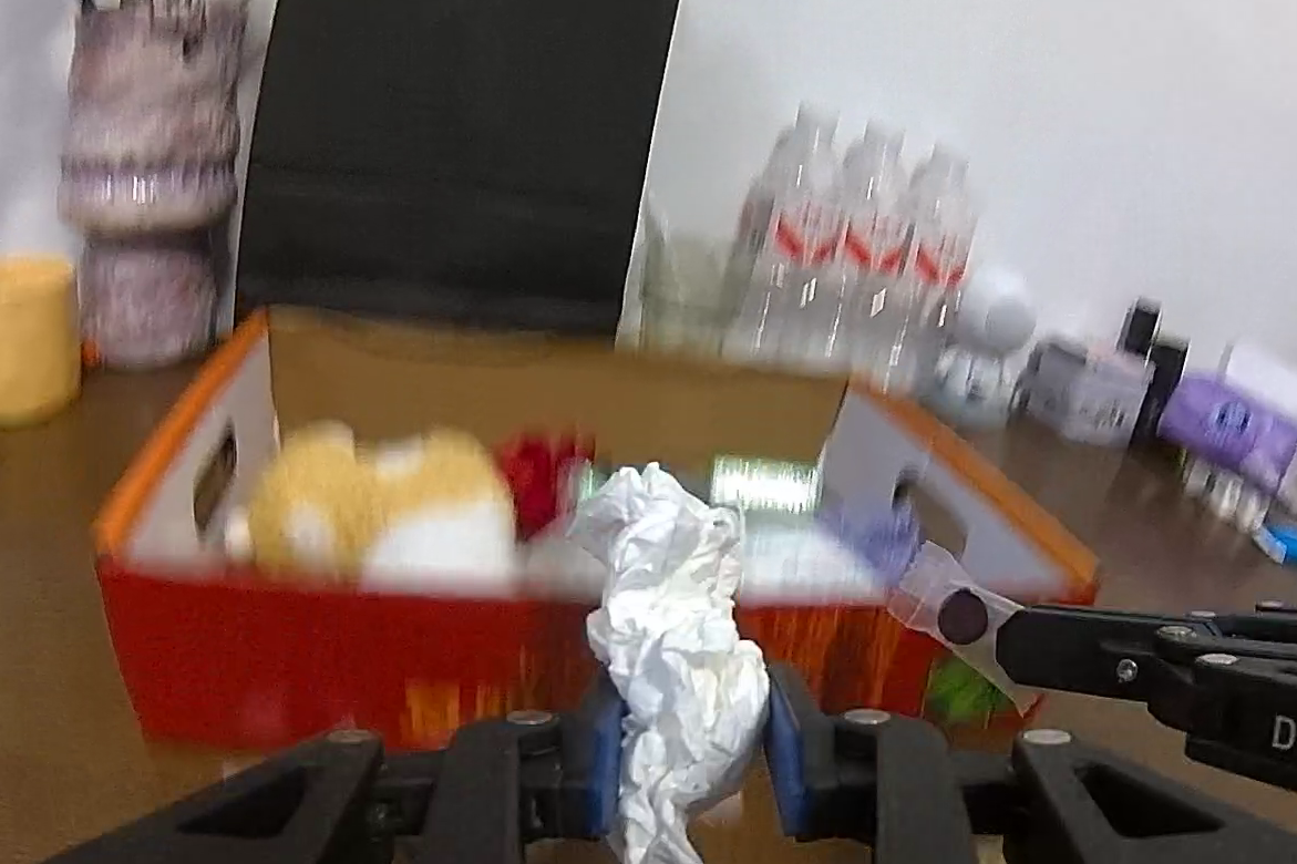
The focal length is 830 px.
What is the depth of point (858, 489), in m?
0.451
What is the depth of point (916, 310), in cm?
67.7
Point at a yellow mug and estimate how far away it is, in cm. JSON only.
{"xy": [6, 333], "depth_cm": 33.3}
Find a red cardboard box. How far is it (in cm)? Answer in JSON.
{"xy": [227, 654], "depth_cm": 19.5}
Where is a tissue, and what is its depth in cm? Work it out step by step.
Pixel: (689, 678)
Endpoints: (619, 692), (766, 672)
Apparent size = sqrt((766 - 619)**2 + (692 - 672)**2) = 148 px
Physical size ~ 2.3 cm
Depth = focal length * physical size / apparent size = 830 * 2.3 / 148 = 12.9 cm
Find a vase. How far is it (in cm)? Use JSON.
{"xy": [147, 183], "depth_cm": 40.3}
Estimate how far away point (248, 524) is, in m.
0.274
